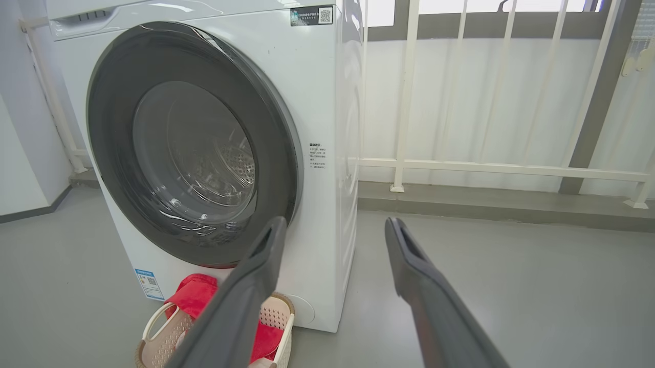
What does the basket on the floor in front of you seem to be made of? Plastic
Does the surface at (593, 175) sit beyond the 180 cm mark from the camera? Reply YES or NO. NO
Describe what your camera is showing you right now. Between two dark gripper fingers, I see a white front-loading washing machine with a basket of red fabric at its foot, on a grey floor with a white railing behind.
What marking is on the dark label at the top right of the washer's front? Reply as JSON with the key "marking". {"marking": "QR code"}
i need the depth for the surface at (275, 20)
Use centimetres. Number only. 39.1
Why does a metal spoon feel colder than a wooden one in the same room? Metal conducts heat away from the hand faster than wood does.
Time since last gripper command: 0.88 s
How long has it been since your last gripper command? 0.88 s
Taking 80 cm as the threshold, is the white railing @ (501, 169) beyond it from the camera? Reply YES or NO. YES
